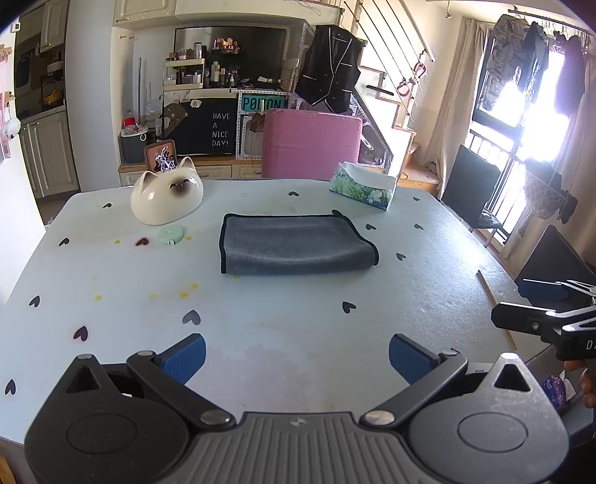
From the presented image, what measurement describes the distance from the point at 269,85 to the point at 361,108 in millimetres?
785

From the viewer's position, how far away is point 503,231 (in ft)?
6.914

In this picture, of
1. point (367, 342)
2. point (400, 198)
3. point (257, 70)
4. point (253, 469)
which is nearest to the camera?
point (253, 469)

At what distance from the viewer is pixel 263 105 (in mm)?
1792

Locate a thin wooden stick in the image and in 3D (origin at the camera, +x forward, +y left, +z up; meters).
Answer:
(488, 290), at (0.537, -0.444, -0.045)

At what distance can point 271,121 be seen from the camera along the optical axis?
170.9 cm

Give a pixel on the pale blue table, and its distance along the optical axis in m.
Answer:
(283,335), 0.393 m

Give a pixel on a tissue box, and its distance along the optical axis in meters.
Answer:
(363, 190), 0.704 meters

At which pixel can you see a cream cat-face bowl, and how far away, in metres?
(168,199), 0.517 metres

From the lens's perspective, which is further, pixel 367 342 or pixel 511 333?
pixel 511 333

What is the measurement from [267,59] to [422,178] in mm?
1909

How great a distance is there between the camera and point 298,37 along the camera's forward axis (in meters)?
1.558

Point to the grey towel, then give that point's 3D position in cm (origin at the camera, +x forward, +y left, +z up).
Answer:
(296,244), at (53.6, 0.1, 5.1)

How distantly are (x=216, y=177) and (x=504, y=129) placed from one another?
2.729 m

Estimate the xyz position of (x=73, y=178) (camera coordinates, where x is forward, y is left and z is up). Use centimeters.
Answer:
(171.9, 193.8, 80.1)

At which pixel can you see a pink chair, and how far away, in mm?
(311, 143), 1844 mm

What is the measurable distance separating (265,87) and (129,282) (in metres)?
2.143

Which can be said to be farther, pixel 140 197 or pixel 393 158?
pixel 393 158

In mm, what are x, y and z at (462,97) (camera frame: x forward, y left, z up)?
(2092, -1725, 1812)

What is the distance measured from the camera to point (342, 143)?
1918 millimetres

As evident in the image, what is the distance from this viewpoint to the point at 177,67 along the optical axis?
1.545 meters

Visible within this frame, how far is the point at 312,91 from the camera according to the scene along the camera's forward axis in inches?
68.58

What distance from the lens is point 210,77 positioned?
1.660 m
